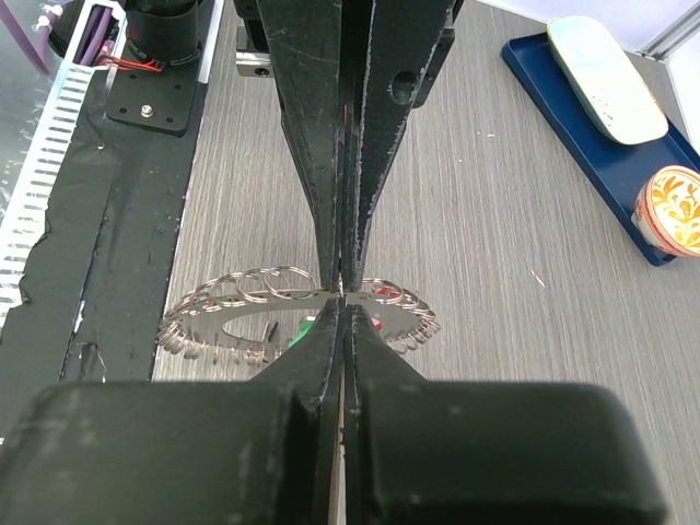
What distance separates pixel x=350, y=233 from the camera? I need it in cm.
About 15.0 cm.

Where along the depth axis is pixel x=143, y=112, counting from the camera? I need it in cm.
38.8 cm or so.

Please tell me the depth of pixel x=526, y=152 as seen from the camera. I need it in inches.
Roughly 21.0 in from the viewpoint.

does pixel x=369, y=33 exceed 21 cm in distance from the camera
No.

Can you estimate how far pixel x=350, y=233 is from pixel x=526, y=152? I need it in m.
They're about 0.461 m apart.

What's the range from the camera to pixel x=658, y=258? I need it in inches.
Close to 20.7 in.

